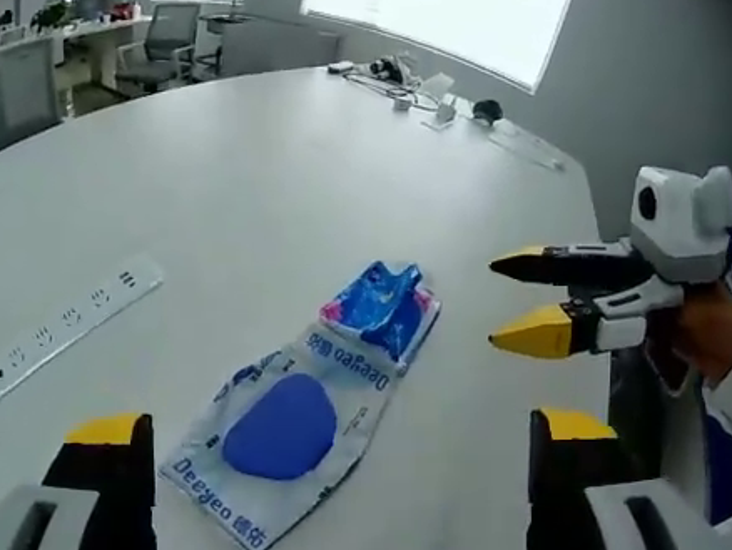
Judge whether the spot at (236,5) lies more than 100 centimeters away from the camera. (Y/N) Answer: Y
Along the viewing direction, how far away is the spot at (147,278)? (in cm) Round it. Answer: Approx. 35 centimeters
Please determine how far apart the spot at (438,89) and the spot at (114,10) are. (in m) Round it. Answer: Approx. 3.05 meters
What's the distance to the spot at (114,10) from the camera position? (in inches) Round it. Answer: Approx. 73 inches
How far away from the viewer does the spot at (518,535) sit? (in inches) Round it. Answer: Approx. 10 inches
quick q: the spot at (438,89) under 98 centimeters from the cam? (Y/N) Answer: N
